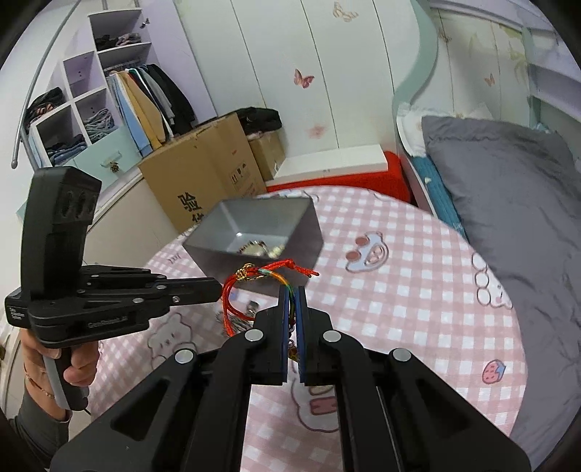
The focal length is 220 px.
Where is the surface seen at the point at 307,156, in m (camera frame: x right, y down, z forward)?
(0.113, -0.516, 1.370)

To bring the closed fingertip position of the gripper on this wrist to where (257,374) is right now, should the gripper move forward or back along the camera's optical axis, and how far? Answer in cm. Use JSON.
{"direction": "back", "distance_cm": 6.3}

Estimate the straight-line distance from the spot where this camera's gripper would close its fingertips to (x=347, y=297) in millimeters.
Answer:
105

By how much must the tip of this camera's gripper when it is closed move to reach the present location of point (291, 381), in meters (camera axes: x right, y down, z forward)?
(0.000, 0.087, 0.035)

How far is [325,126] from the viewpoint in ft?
4.135

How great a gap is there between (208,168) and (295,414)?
83.9 cm

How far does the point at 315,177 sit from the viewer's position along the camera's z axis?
1.175 m

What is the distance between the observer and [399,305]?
0.619 ft

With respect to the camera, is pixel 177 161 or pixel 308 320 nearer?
pixel 308 320

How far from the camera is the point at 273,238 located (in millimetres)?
315

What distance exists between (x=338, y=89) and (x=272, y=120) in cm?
43.7

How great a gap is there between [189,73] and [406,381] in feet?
5.384

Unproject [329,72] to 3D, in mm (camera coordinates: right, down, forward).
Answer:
(225, -942, 1016)

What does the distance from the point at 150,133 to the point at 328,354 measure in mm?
1299

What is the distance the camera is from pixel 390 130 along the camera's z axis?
1171 mm

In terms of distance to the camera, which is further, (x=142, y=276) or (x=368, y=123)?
(x=368, y=123)

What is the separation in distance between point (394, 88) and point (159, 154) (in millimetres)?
1273

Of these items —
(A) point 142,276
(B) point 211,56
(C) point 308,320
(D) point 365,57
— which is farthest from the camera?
(B) point 211,56

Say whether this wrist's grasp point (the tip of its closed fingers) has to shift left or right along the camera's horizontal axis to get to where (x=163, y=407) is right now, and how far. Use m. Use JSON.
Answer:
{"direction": "left", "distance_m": 0.037}

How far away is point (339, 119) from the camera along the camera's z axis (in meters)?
1.207

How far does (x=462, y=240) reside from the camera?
0.703ft

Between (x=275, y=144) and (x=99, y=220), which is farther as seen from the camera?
(x=275, y=144)

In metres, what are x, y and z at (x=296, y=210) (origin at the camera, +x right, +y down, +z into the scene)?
(0.008, -0.032, 0.264)

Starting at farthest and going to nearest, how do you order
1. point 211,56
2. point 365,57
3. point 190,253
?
point 211,56, point 365,57, point 190,253

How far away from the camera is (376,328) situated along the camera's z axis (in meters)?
0.180

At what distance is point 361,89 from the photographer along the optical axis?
1042mm

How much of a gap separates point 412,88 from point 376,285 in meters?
1.294
